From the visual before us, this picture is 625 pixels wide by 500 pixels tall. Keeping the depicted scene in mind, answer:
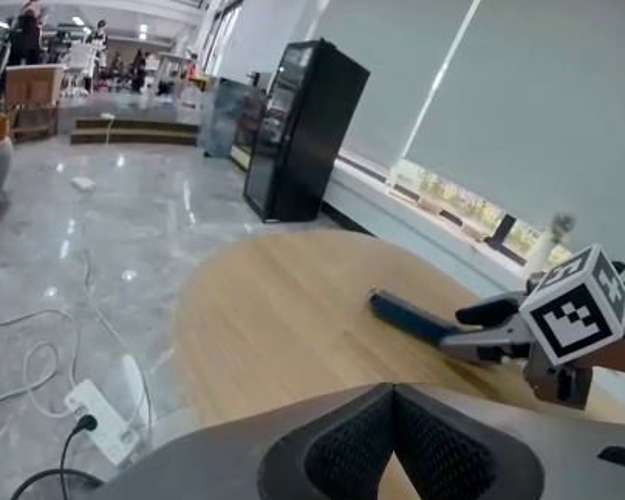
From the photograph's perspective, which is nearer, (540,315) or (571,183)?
(540,315)

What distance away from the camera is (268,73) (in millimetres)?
2339

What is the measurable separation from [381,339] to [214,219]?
129.6 centimetres

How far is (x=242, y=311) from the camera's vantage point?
0.246 meters

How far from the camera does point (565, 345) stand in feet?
0.356

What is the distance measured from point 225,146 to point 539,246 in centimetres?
281.0

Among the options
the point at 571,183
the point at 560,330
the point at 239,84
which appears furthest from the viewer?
the point at 239,84

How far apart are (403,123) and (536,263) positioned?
1.265 metres

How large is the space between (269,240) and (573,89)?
5.348ft

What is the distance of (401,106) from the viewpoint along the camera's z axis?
1450mm

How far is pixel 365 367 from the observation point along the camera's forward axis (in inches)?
8.37

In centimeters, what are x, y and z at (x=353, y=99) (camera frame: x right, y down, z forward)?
(19.4, -89.1, 126.5)

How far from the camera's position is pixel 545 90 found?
2.388 feet

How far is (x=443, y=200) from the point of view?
1335 mm

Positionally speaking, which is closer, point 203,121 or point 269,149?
point 269,149

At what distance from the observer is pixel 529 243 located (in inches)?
37.37

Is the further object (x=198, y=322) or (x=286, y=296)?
(x=286, y=296)

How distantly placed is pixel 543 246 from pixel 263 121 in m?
1.721

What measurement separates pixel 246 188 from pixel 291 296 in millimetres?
1481

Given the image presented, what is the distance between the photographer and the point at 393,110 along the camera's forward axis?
1.504 meters

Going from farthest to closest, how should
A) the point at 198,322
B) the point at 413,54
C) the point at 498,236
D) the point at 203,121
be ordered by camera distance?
1. the point at 203,121
2. the point at 413,54
3. the point at 498,236
4. the point at 198,322

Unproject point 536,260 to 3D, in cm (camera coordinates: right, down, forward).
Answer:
(107.8, 3.7, 80.7)

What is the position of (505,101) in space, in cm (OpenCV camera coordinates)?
(101.5, -89.9, 91.8)
